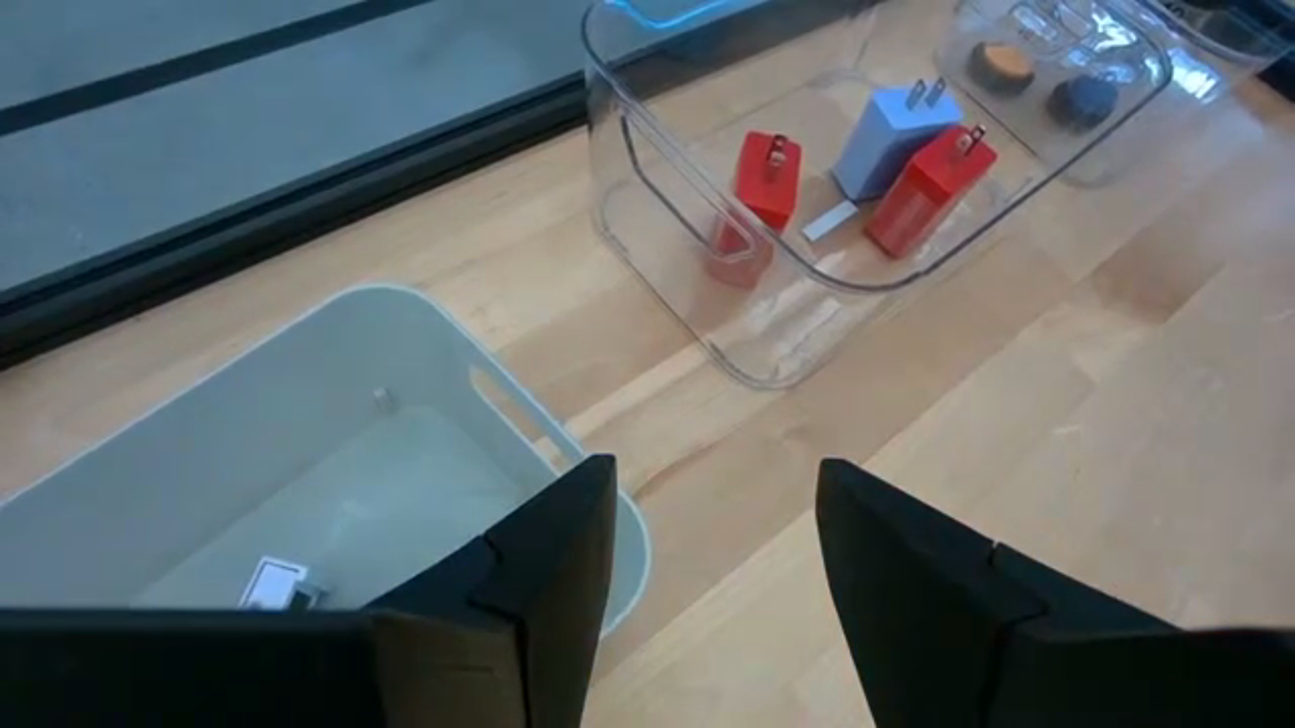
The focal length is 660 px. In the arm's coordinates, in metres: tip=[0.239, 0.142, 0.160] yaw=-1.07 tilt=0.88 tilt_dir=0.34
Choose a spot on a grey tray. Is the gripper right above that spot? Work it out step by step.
Grey tray: pixel (304, 504)
Where the gripper would land: (629, 591)
Gap right in the image ≈ -0.119 m
Gap up in the image ≈ 0.043 m
Image right, in the arm's axes = (cos(yaw), sin(yaw)) = (cos(-1.07), sin(-1.07)) = (0.480, -0.877)
Image up, in the arm's axes = (-sin(yaw), cos(yaw)) = (0.877, 0.480)
Move = gap right × image right + gap up × image up = -0.119 × (0.480, -0.877) + 0.043 × (0.877, 0.480) = (-0.019, 0.125) m
Goal = tip + move = (0.239, 0.142) + (-0.019, 0.125) = (0.220, 0.267) m
Distance to move = √((-0.019)² + 0.125²) = 0.126 m
Lined up (within 0.02 m)? 0.126 ≥ 0.02, so no
